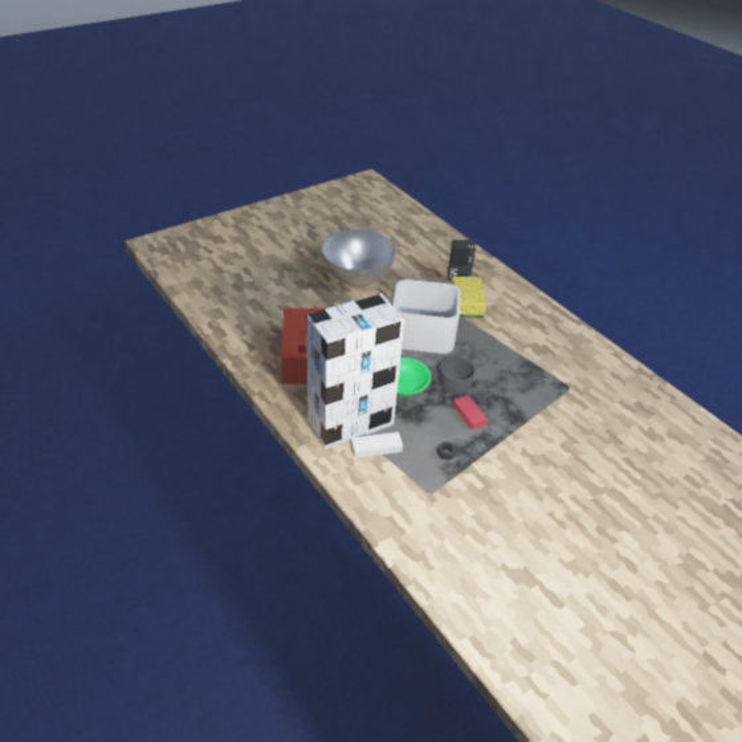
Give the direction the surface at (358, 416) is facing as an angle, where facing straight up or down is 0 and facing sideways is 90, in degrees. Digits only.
90
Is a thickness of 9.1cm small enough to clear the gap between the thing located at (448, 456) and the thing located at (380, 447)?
No
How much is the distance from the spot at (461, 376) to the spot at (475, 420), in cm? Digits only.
11.3
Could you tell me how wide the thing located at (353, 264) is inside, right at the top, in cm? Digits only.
14.0
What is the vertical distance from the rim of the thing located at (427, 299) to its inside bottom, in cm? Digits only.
7.3
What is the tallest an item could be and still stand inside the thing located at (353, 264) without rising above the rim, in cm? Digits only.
6.6
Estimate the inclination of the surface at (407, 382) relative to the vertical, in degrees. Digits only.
88
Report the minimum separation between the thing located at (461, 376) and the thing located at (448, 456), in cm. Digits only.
12.2
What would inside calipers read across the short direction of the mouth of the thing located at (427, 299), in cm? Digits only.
9.6
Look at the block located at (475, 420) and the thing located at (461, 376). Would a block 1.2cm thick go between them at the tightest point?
Yes
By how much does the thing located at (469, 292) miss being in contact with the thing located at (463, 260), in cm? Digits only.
2.5
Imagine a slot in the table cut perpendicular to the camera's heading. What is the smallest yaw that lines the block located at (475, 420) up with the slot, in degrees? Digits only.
65
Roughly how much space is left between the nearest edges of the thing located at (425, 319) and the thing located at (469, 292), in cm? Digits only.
1.3
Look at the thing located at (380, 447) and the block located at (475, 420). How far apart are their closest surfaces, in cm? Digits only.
11.7
